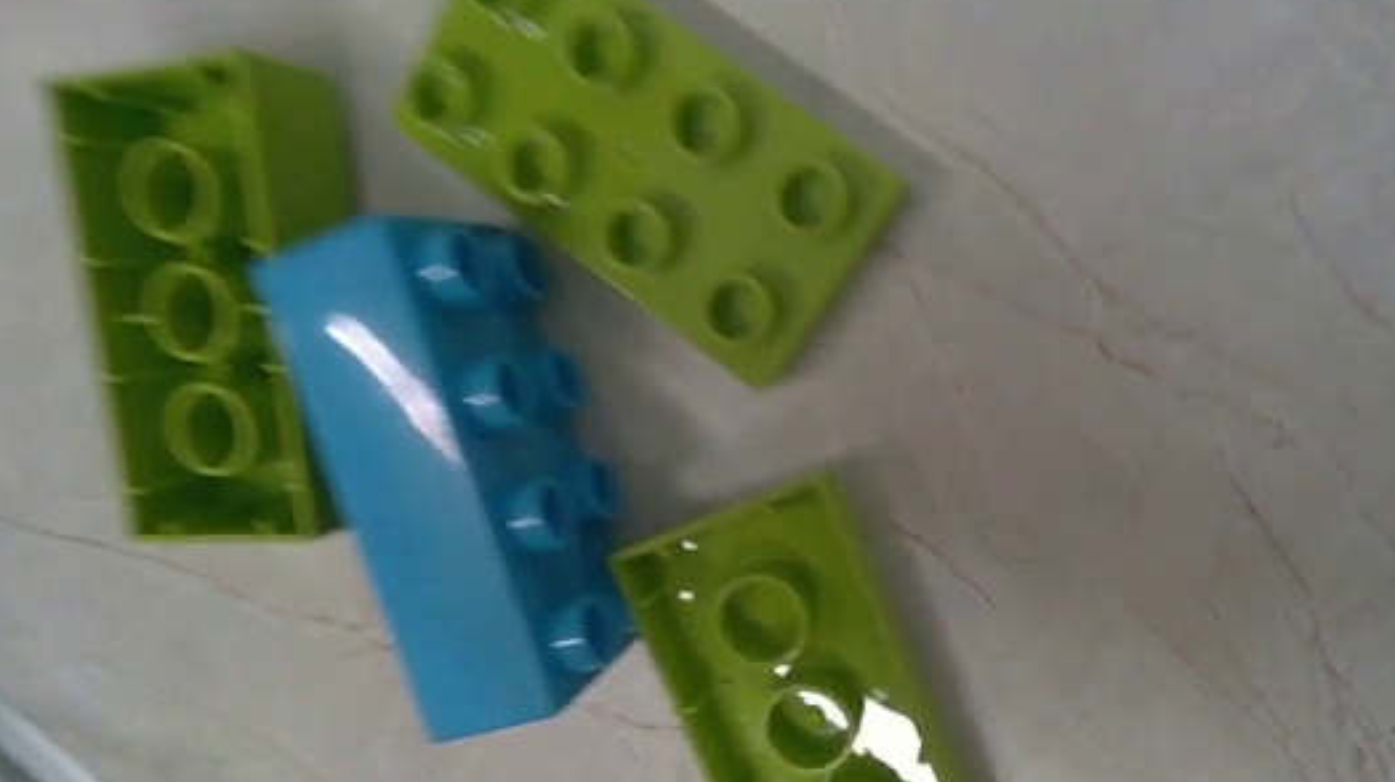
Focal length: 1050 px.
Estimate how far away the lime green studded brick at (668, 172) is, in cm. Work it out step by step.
Physical size ≈ 6.3 cm
Edge pixels: (442, 17), (837, 288)
Size in pixels = √((837 - 442)² + (288 - 17)²) = 479 px
Distance from the camera = focal length · physical size / size in pixels = 1050 · 6.3 / 479 = 13.8 cm
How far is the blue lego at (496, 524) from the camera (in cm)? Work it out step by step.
Physical size ≈ 6.2 cm
Edge pixels: (379, 219), (565, 703)
Size in pixels = √((565 - 379)² + (703 - 219)²) = 519 px
Distance from the camera = focal length · physical size / size in pixels = 1050 · 6.2 / 519 = 12.5 cm
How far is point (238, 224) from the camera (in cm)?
14.1
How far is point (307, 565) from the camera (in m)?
0.17
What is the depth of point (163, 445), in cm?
15.0
